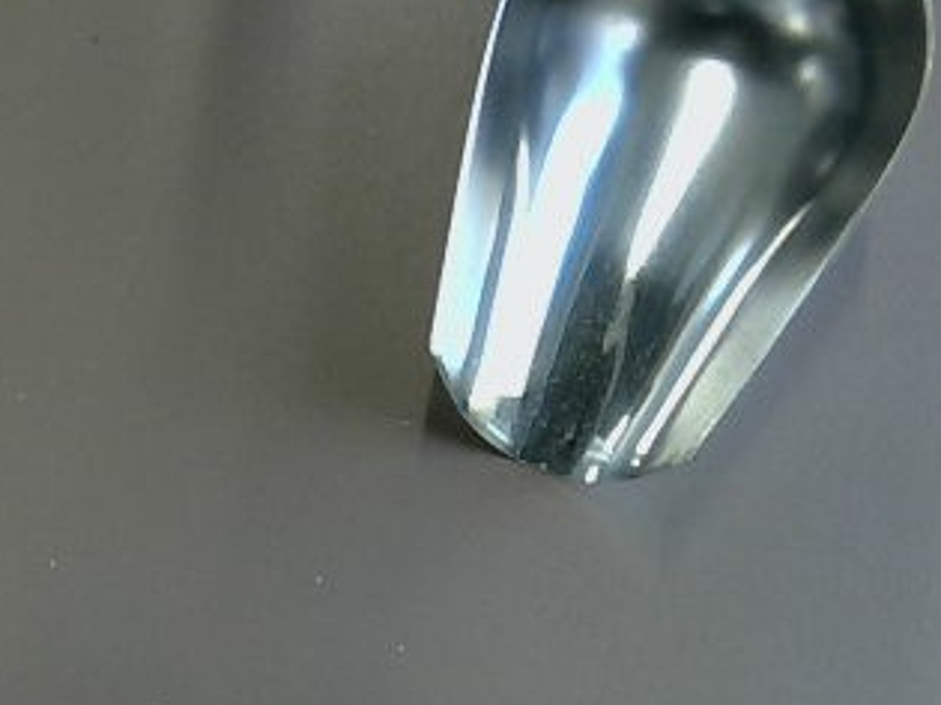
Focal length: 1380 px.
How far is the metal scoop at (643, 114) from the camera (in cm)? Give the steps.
Physical span ≈ 9.2 cm
Edge pixels: (493, 39), (851, 218)
Span in the image = √((851 - 493)² + (218 - 39)²) = 400 px
Distance from the camera = focal length × physical span / span in the image = 1380 × 9.2 / 400 = 31.7 cm
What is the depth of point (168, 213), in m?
0.355
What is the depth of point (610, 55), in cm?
32.7
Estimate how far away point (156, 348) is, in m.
0.351
